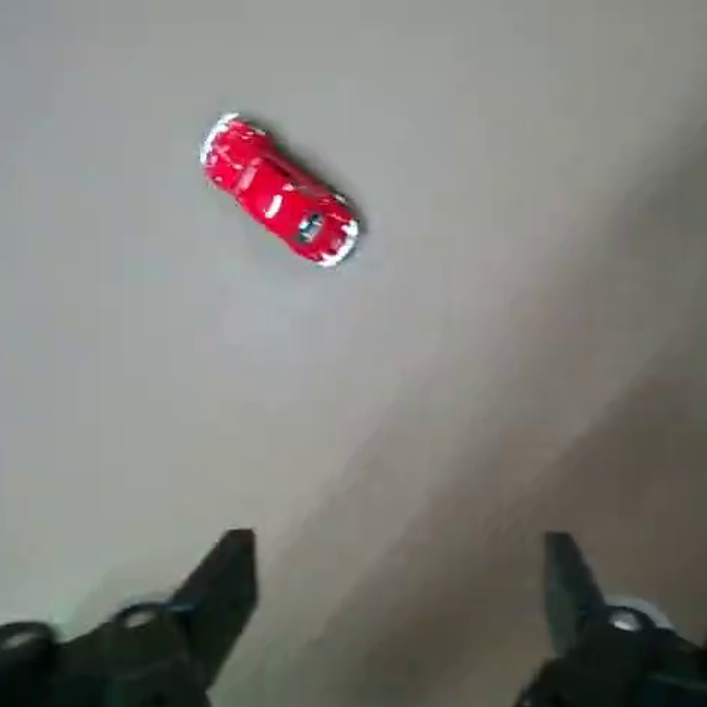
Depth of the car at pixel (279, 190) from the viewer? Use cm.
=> 36.6 centimeters
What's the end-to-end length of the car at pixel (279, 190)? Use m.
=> 0.119 meters
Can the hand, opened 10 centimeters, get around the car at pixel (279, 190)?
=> Yes
